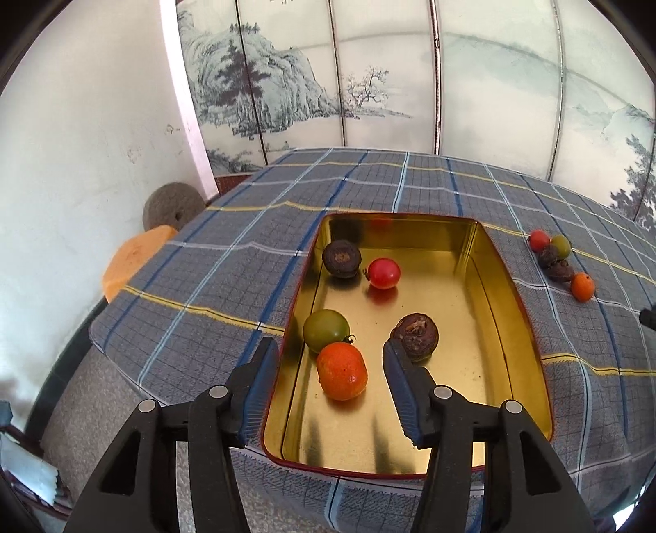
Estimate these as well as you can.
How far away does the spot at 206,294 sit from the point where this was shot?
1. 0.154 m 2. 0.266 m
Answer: 2
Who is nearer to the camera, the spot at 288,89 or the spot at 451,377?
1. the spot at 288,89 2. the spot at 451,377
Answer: 2
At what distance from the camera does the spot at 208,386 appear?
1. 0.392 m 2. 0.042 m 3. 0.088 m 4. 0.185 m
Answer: 4
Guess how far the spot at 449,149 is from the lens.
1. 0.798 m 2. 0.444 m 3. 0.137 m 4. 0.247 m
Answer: 1
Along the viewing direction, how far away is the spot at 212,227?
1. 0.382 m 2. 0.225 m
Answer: 1
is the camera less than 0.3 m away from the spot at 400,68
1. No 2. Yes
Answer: 1
